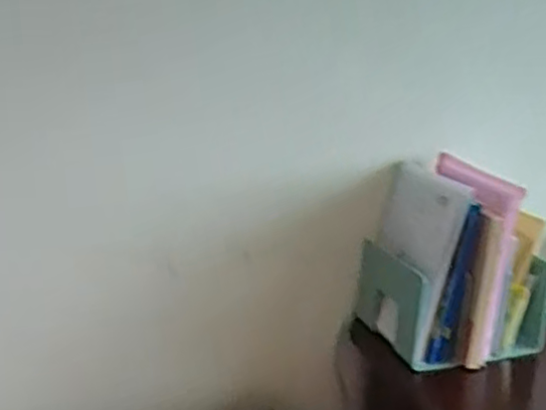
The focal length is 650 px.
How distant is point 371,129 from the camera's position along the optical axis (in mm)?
1066

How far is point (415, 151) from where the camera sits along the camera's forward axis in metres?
1.183

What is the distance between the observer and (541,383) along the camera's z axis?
49.13 inches

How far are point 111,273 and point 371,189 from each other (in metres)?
0.504

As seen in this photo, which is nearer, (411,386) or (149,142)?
(149,142)

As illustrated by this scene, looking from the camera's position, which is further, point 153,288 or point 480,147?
point 480,147

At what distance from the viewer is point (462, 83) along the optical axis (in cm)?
111.9

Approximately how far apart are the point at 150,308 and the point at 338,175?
41.8 cm

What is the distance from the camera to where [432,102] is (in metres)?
1.104

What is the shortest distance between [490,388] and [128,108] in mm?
812

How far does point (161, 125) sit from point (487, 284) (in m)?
0.630

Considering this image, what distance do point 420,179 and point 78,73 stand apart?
2.607 feet

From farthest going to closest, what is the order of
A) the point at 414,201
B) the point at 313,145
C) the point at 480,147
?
the point at 480,147
the point at 414,201
the point at 313,145

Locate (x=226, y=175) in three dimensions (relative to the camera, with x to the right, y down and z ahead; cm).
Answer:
(-7.1, -4.4, 98.8)

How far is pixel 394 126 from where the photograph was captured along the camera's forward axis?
3.582 feet

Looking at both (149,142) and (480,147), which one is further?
(480,147)

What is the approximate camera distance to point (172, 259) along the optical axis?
1.072m

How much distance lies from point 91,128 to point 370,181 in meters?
0.679

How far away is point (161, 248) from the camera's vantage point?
1032 millimetres

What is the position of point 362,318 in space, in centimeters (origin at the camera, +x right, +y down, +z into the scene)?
(16.5, 21.0, 120.4)

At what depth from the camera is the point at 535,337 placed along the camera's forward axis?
1.153m

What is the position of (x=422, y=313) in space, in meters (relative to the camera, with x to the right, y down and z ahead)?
(0.243, 0.178, 1.068)

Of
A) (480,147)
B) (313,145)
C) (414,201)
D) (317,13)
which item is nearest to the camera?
(317,13)
